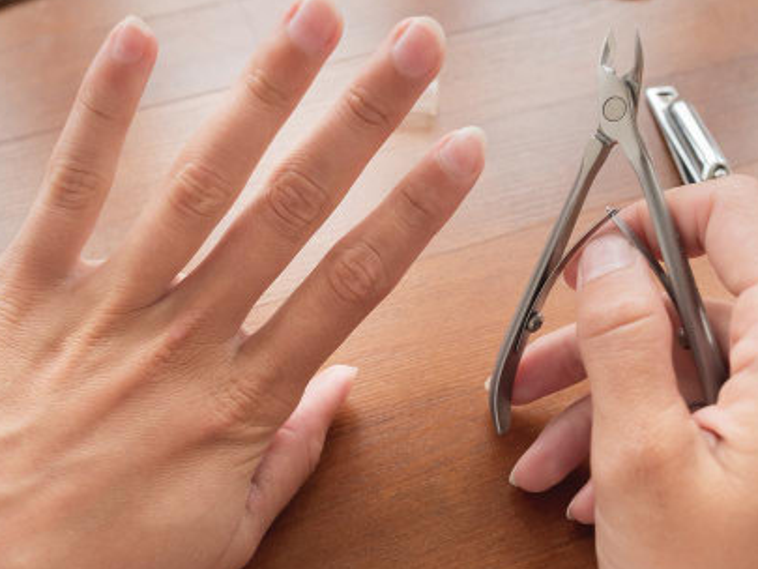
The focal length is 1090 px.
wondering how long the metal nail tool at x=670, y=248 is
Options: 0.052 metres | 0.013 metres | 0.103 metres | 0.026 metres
0.103 metres
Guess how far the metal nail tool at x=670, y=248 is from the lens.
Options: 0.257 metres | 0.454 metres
0.257 metres
